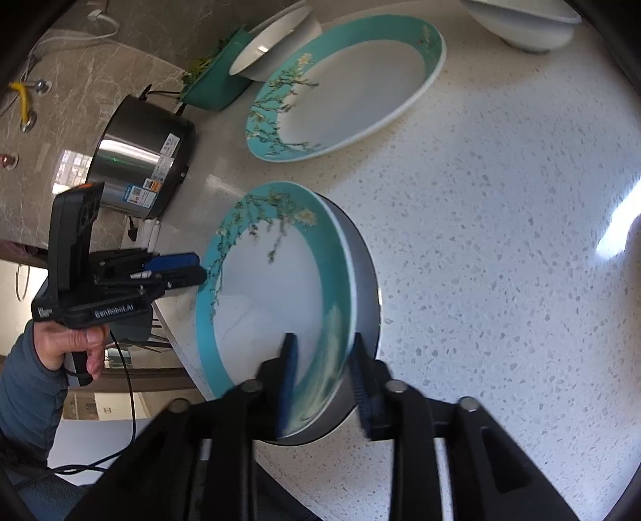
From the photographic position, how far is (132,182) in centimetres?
31.9

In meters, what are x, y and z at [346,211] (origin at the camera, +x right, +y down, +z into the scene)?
(0.017, -0.045, 0.164)

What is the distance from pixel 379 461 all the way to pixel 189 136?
552 mm

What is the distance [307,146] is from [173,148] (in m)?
0.321

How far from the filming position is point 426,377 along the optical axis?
0.118 meters

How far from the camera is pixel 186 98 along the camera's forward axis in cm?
28.9

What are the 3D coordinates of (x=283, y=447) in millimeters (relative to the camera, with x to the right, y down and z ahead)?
(-31, 141, 166)

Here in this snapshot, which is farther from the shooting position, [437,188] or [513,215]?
[437,188]

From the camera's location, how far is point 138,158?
0.300 meters

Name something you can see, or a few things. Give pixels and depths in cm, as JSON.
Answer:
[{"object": "steel pot", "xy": [141, 155], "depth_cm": 30.3}]

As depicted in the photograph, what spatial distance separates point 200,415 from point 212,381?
0.436 feet

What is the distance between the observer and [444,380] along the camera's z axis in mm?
111

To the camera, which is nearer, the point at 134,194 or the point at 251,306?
the point at 251,306

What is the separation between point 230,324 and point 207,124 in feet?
1.428

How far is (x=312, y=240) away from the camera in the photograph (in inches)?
5.54

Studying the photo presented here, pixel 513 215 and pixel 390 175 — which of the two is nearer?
pixel 513 215

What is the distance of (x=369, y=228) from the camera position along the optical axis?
0.151 metres

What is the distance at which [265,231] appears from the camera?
17.0cm
